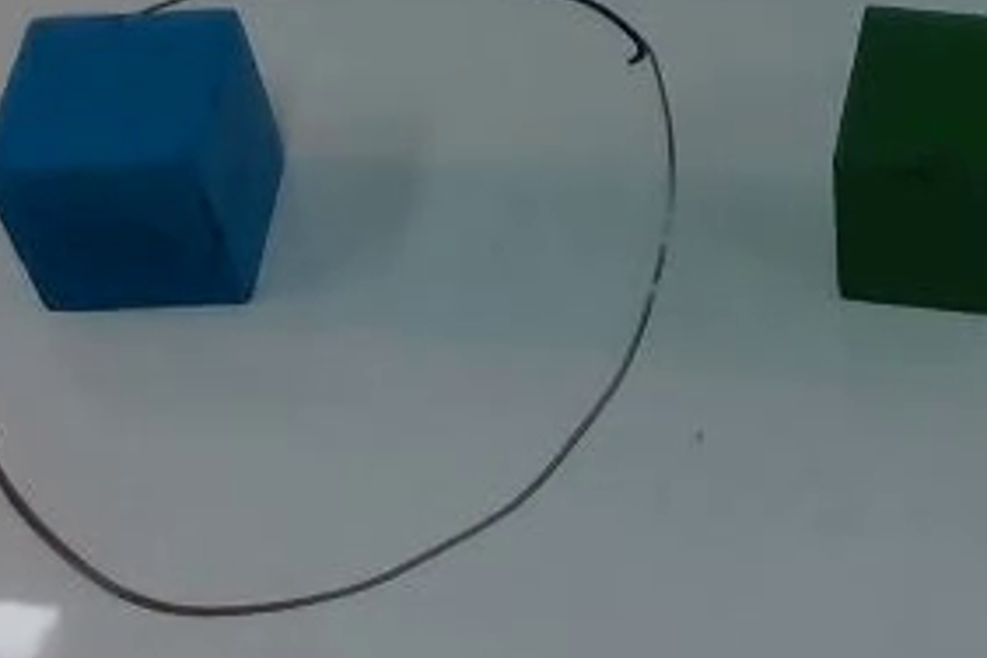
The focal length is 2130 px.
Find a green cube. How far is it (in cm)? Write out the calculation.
Pixel: (957, 162)
Endpoints: (939, 309), (966, 16)
Apparent span = √((966 - 939)² + (309 - 16)²) = 294 px
Real span ≈ 6.6 cm
Distance = focal length · real span / apparent span = 2130 · 6.6 / 294 = 47.8 cm
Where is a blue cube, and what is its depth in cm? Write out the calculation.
Pixel: (138, 162)
Endpoints: (124, 15), (137, 309)
Apparent span = √((137 - 124)² + (309 - 15)²) = 294 px
Real span ≈ 6.8 cm
Distance = focal length · real span / apparent span = 2130 · 6.8 / 294 = 49.3 cm
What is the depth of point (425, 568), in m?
0.453
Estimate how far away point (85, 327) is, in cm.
50.6
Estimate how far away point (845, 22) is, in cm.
55.9
